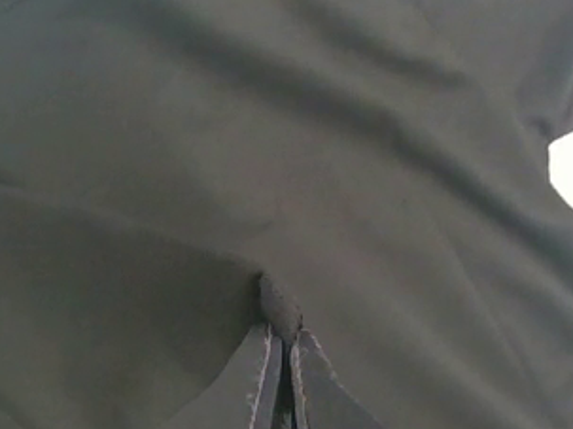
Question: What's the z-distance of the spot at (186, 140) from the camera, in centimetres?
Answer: Its depth is about 27.1 centimetres.

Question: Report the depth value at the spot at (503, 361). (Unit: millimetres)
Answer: 374 millimetres.

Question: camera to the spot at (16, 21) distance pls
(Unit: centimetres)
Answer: It's 23.7 centimetres away.

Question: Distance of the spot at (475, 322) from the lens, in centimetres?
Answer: The spot at (475, 322) sits about 36.0 centimetres away.

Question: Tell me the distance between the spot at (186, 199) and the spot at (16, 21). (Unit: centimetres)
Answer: Straight line: 8.2 centimetres.

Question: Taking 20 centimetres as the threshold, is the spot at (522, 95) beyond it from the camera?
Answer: yes

